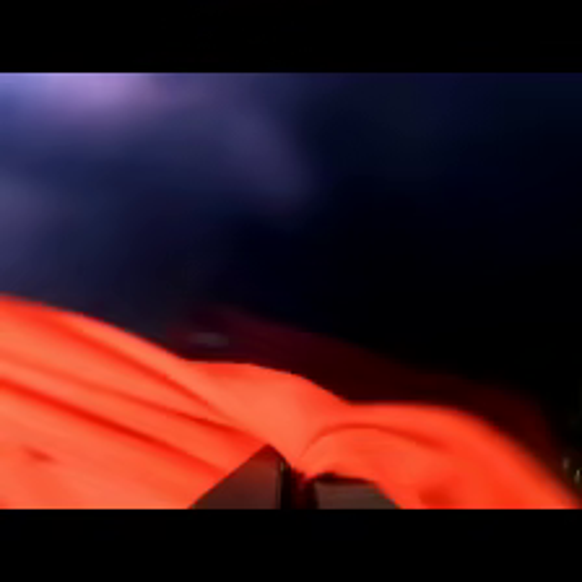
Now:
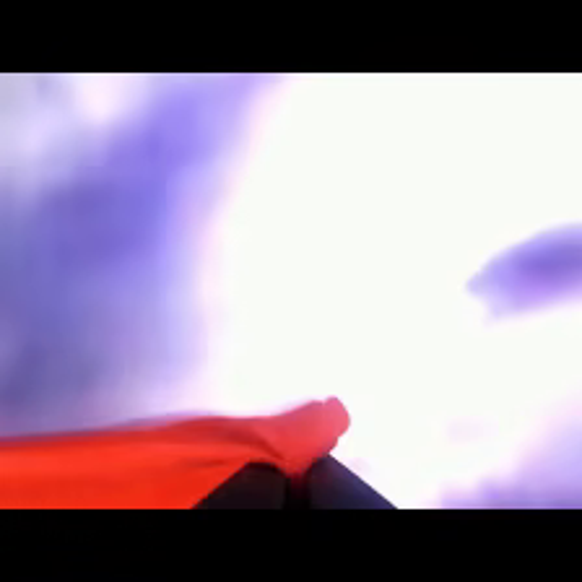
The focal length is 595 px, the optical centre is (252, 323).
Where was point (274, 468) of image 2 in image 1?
on the gripper
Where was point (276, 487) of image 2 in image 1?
on the gripper
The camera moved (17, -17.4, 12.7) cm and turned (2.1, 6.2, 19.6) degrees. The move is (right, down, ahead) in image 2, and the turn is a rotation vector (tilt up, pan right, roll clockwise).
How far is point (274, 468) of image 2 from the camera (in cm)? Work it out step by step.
Same point in image 1: it moves with the camera, so can't triangulate
Depth ≈ 13.9 cm
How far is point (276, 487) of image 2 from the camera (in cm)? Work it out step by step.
Same point in image 1: it moves with the camera, so can't triangulate
Depth ≈ 12.9 cm
